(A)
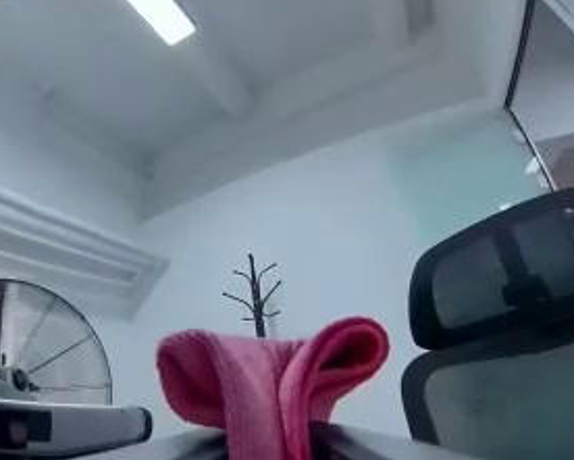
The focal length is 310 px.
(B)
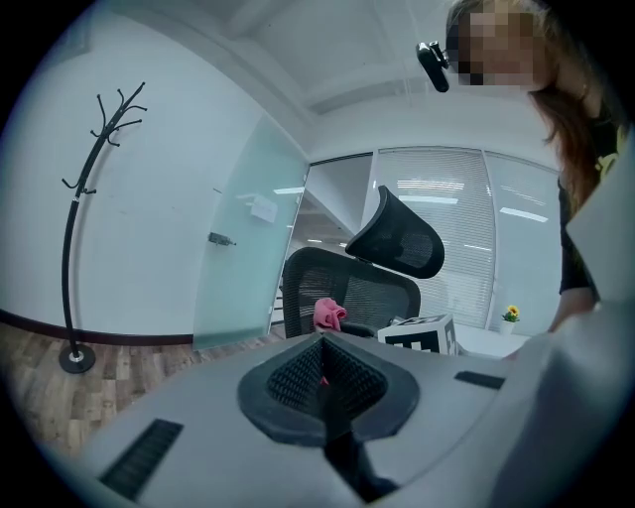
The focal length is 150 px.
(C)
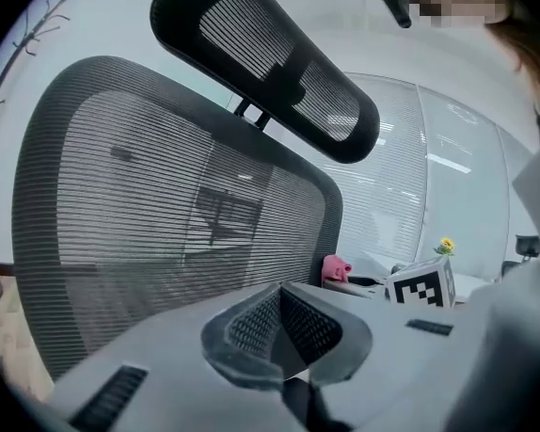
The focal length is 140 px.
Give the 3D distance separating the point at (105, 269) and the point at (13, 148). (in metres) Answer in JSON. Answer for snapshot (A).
{"answer_m": 1.20}
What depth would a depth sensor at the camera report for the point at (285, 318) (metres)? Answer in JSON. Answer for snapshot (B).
{"answer_m": 0.25}
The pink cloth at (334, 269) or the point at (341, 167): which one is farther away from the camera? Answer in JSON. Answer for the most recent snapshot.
{"answer": "point at (341, 167)"}
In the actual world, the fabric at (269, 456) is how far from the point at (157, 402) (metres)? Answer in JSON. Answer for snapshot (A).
{"answer_m": 2.62}
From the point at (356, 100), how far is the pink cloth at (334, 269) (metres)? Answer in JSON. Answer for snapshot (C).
{"answer_m": 0.31}
